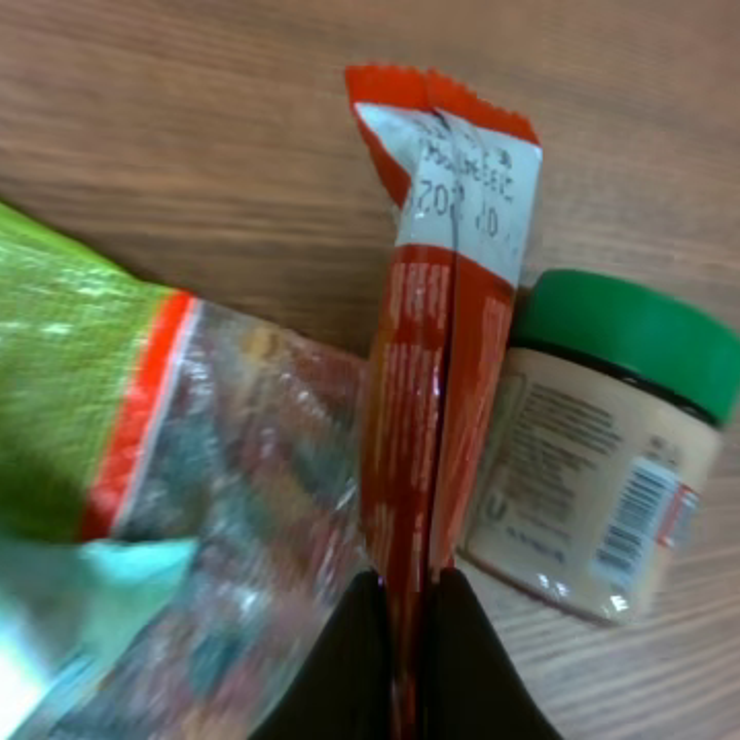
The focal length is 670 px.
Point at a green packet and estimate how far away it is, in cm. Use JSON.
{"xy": [144, 401], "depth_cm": 15.2}
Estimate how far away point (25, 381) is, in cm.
14.0
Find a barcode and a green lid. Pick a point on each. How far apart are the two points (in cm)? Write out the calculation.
Barcode: at (650, 486), depth ≈ 16.6 cm
Green lid: at (590, 315), depth ≈ 17.5 cm
Difference in the image plane ≈ 4.5 cm
Depth difference = 17.5 - 16.6 = 0.9 cm
Distance = √(difference in the image plane² + depth difference²) = √(4.5² + 0.9²) = 4.6 cm
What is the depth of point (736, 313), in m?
0.275
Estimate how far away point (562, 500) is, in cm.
16.5
